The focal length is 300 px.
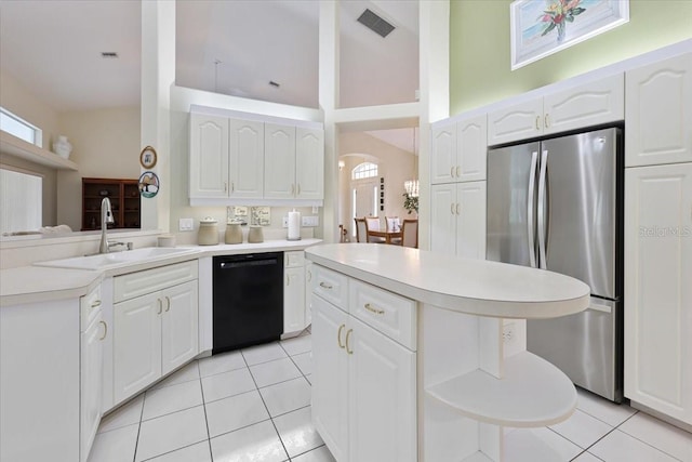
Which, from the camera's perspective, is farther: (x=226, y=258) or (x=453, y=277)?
(x=226, y=258)

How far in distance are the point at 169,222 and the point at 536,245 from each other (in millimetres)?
3144

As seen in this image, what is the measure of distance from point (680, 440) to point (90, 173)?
8.33 metres

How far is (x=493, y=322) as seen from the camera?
1.04 m

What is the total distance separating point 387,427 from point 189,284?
6.30 ft

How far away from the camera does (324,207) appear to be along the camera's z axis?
356 centimetres

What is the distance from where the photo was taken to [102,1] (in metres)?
3.07

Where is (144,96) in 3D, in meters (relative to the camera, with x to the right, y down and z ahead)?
(-1.86, -1.24, 2.80)

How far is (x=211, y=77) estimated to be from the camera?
5805 millimetres

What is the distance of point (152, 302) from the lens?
2016 mm

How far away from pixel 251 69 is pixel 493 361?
580 cm

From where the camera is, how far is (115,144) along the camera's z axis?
6.12m

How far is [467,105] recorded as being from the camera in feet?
10.8

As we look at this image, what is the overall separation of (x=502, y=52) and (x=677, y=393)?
297cm

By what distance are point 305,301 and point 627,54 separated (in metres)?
3.16

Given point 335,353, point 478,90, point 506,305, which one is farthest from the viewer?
point 478,90

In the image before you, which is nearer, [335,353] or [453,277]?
[453,277]

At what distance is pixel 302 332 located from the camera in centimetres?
311

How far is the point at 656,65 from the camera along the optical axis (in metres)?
1.67

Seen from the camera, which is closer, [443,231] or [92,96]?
[443,231]

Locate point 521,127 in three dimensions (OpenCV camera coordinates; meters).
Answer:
(1.34, -0.79, 2.32)

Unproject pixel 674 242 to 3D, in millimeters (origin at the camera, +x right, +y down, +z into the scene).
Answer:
(1777, 64, 1643)

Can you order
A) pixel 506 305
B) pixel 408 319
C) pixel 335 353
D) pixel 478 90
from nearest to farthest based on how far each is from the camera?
1. pixel 506 305
2. pixel 408 319
3. pixel 335 353
4. pixel 478 90
